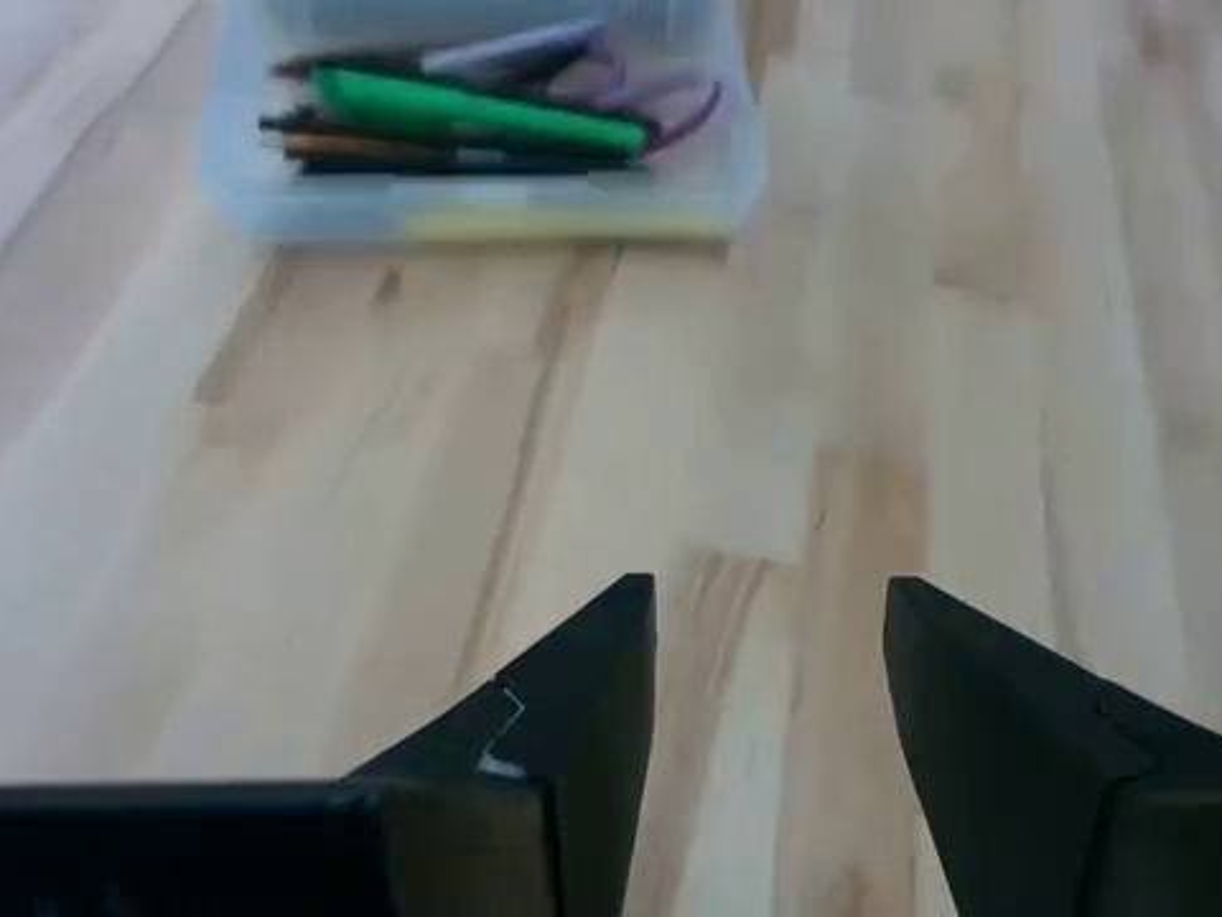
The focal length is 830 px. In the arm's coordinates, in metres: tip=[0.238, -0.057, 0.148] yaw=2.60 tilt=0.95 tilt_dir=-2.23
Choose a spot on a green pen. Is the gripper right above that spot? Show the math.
Green pen: pixel (474, 113)
Going straight down, the gripper lands at: (652, 826)
Error right in the picture ≈ -0.084 m
Error up in the picture ≈ 0.256 m
Picture right, in the arm's axes = (cos(yaw), sin(yaw)) = (cos(2.60), sin(2.60)) = (-0.857, 0.516)
Picture up, in the arm's axes = (-sin(yaw), cos(yaw)) = (-0.516, -0.857)
Move = error right × picture right + error up × picture up = -0.084 × (-0.857, 0.516) + 0.256 × (-0.516, -0.857) = (-0.060, -0.263) m
New position = tip + move = (0.238, -0.057) + (-0.060, -0.263) = (0.178, -0.320) m
Distance to move = √((-0.060)² + (-0.263)²) = 0.270 m
Lined up (within 0.02 m)? 0.270 ≥ 0.02, so no
